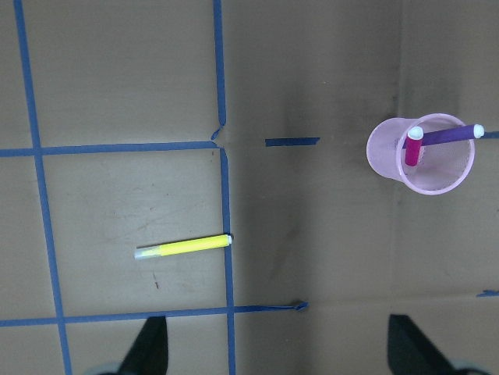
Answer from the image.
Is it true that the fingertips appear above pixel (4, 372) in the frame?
yes
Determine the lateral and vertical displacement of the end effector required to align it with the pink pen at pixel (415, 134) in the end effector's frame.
right by 159 millimeters / up by 91 millimeters
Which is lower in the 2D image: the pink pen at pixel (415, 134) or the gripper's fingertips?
the gripper's fingertips
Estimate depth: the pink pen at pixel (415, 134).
approximately 378 millimeters
